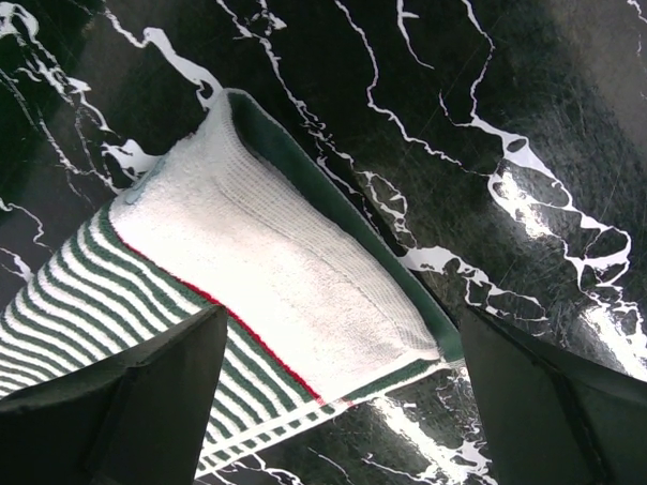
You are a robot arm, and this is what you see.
(1) Give me the fingertip distance to the striped towel near (334, 327).
Solution: The striped towel near (334, 327) is 7 cm away.
